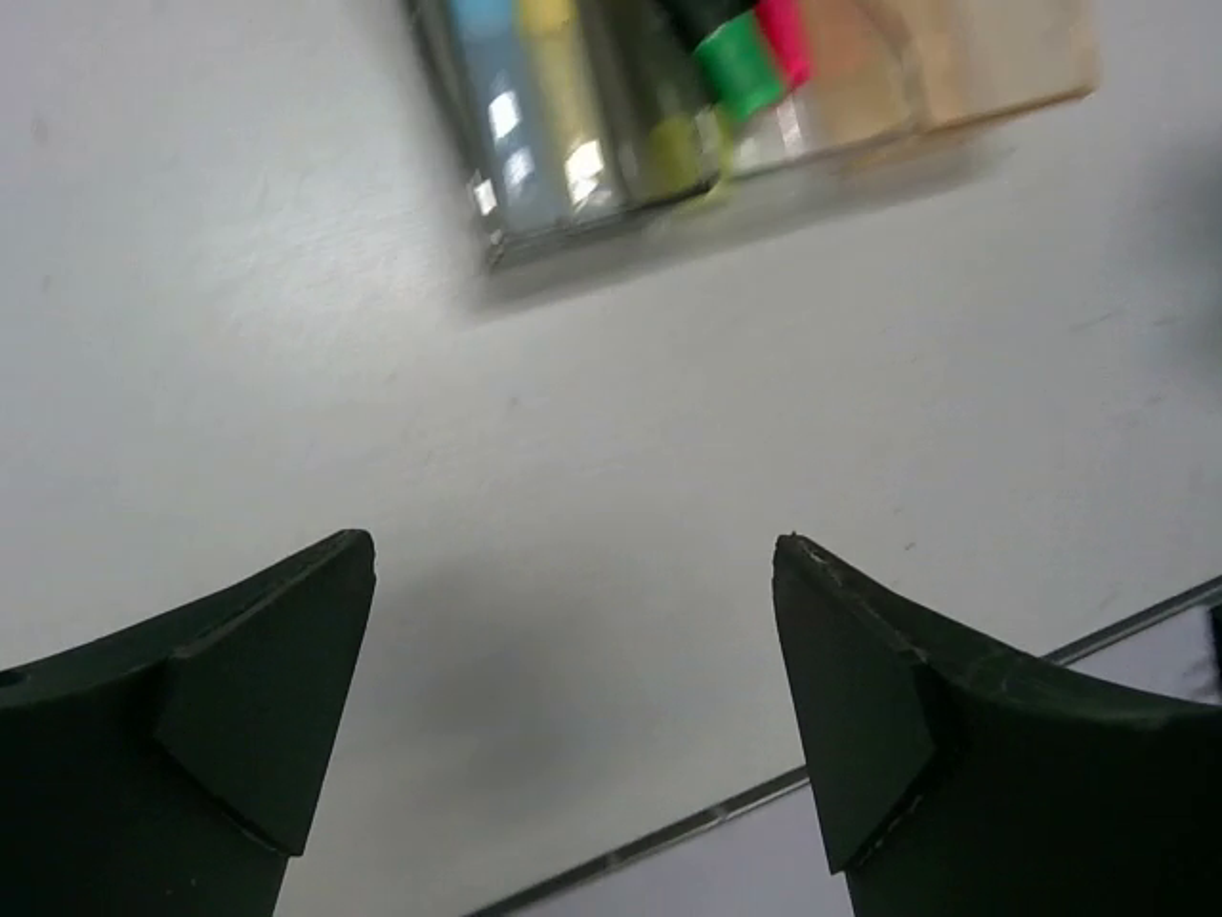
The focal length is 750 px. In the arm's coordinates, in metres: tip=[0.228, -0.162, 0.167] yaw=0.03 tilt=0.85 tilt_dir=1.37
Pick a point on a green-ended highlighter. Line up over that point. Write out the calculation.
Green-ended highlighter: pixel (718, 29)
Where the gripper would land: (485, 482)
Gap right in the picture ≈ 0.085 m
Gap up in the picture ≈ 0.173 m
Picture right, in the arm's axes = (cos(yaw), sin(yaw)) = (cos(0.03), sin(0.03)) = (1.000, 0.030)
Picture up, in the arm's axes = (-sin(yaw), cos(yaw)) = (-0.030, 1.000)
Move = gap right * picture right + gap up * picture up = 0.085 * (1.000, 0.030) + 0.173 * (-0.030, 1.000) = (0.080, 0.176) m
Target = tip + move = (0.228, -0.162) + (0.080, 0.176) = (0.308, 0.014) m
Length of the move = sqrt(0.080^2 + 0.176^2) = 0.193 m
Already lined up (within 0.02 m)? 0.193 >= 0.02, so no
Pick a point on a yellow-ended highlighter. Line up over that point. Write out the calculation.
Yellow-ended highlighter: pixel (575, 106)
Where the gripper would land: (485, 482)
Gap right in the picture ≈ 0.033 m
Gap up in the picture ≈ 0.146 m
Picture right, in the arm's axes = (cos(yaw), sin(yaw)) = (cos(0.03), sin(0.03)) = (1.000, 0.030)
Picture up, in the arm's axes = (-sin(yaw), cos(yaw)) = (-0.030, 1.000)
Move = gap right * picture right + gap up * picture up = 0.033 * (1.000, 0.030) + 0.146 * (-0.030, 1.000) = (0.029, 0.147) m
Target = tip + move = (0.228, -0.162) + (0.029, 0.147) = (0.257, -0.015) m
Length of the move = sqrt(0.029^2 + 0.147^2) = 0.150 m
Already lined up (within 0.02 m)? 0.150 >= 0.02, so no
